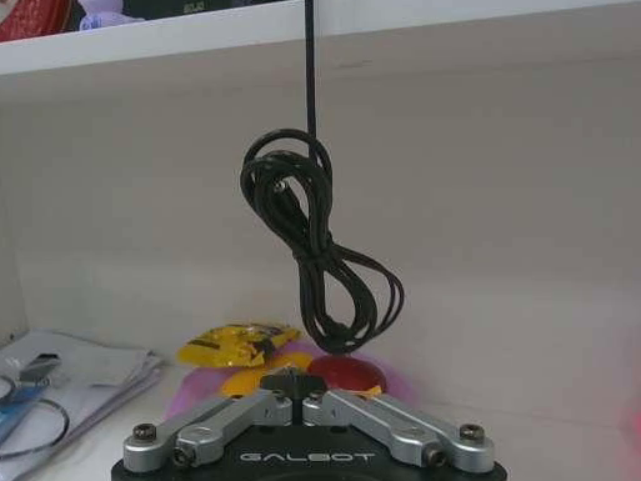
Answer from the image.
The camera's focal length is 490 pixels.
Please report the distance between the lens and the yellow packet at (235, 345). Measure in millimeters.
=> 478
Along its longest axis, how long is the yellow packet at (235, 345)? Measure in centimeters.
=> 10.0
